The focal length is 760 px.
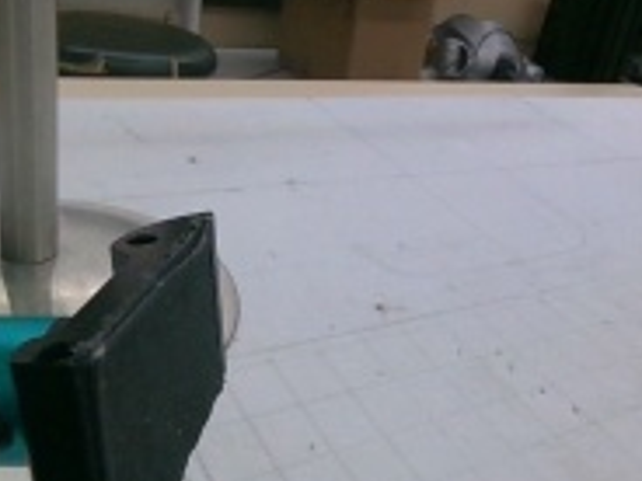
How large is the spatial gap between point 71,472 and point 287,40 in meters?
2.735

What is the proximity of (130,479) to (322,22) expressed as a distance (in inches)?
98.10

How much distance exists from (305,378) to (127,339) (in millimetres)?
208

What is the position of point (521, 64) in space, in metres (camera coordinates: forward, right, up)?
(2.605, 0.713, 0.624)

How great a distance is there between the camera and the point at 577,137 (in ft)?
1.881

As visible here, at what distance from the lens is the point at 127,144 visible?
429mm

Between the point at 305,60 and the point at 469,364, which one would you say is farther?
the point at 305,60

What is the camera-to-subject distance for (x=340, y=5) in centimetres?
233.3

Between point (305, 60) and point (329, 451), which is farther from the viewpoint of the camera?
point (305, 60)

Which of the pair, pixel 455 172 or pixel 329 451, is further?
pixel 455 172

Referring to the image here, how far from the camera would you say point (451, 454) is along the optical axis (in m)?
0.251

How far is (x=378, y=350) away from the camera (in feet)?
0.971

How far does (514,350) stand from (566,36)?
124.11 inches

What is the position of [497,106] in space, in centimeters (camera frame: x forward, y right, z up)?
(60.4, 14.5, 11.0)

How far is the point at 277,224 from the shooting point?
1.227ft

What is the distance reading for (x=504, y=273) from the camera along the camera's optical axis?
364 mm

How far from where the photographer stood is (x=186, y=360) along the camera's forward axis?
0.087 metres

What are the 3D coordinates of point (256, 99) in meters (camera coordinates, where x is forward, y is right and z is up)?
(0.526, -0.042, 0.097)

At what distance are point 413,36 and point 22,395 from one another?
2426 millimetres

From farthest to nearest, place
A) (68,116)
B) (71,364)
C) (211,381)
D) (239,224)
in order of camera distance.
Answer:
(68,116)
(239,224)
(211,381)
(71,364)

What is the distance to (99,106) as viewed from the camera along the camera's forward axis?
1.549 feet

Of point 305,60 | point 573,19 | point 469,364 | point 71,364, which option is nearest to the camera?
point 71,364

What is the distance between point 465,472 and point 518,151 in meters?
0.321
